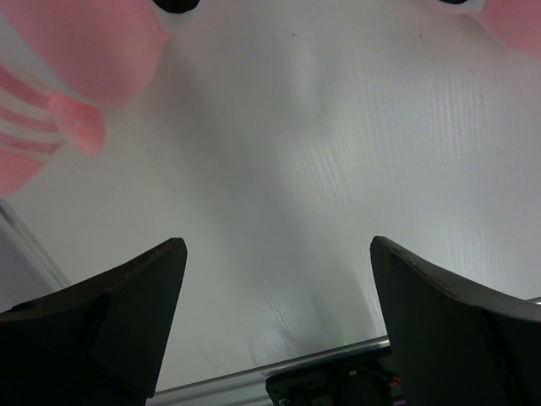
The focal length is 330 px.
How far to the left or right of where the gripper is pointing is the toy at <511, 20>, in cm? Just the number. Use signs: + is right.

12.3

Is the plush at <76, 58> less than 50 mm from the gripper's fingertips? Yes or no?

No

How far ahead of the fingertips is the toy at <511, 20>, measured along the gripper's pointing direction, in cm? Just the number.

10.5

